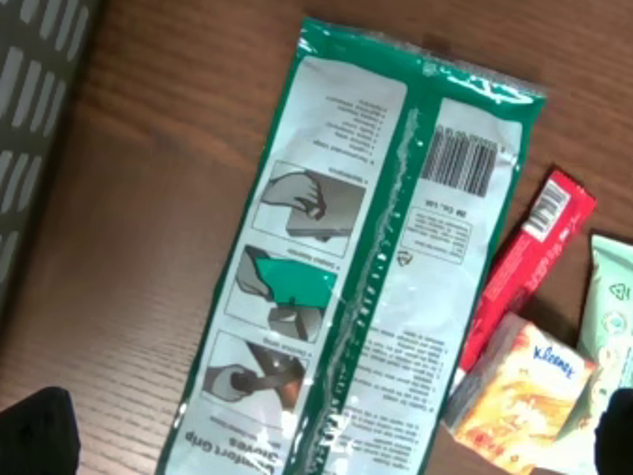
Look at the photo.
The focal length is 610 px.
For alignment with the green packet at column 295, row 455, the direction of travel is left.
Counting only the direction the gripper points, the barcode at column 463, row 158 is ahead of the jaw tips by 9.3 in.
Seen from the wrist camera, the barcode at column 463, row 158 is offset from the fingertips by 2.7 in to the right.
Along the gripper's pointing direction, the green packet at column 295, row 455 lies ahead of the fingertips by 6.2 in.
